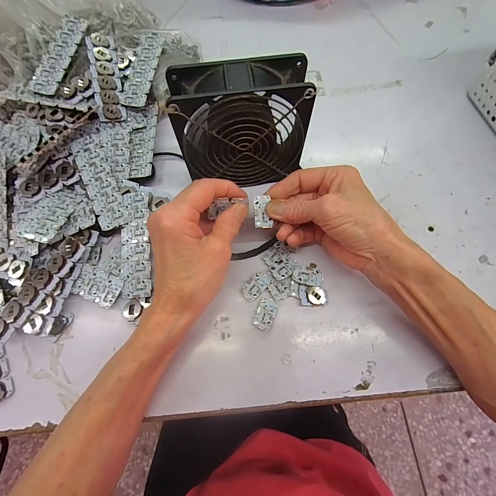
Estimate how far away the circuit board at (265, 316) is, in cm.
24.3
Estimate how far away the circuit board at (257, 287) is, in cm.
25.1
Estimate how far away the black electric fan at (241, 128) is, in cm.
25.2
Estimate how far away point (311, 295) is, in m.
0.24
